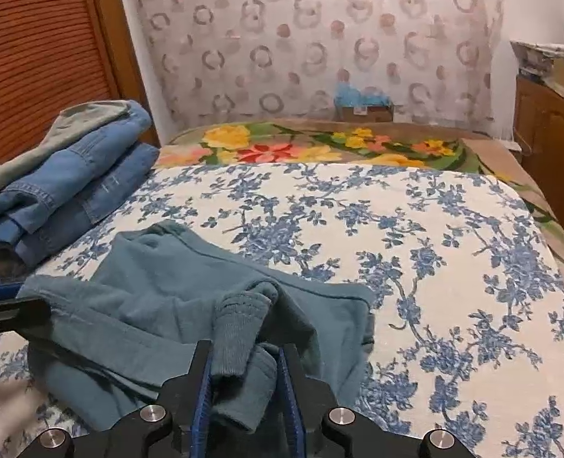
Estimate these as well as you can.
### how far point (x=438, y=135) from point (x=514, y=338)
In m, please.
~1.252 m

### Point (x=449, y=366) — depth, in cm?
~17.1 cm

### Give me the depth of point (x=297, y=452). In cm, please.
~6.4 cm

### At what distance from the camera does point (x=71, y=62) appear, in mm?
~943 mm

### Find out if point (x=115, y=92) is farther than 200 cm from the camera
no

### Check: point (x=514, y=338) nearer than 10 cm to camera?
no

